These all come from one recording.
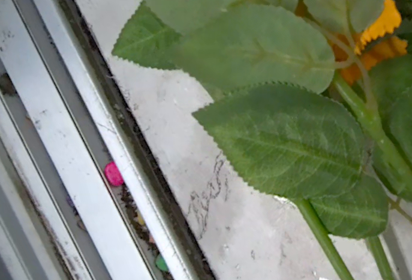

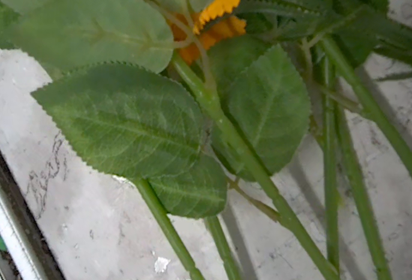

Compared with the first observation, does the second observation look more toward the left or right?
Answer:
right
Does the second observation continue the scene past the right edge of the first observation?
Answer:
yes
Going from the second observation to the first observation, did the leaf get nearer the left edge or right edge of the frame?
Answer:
right edge
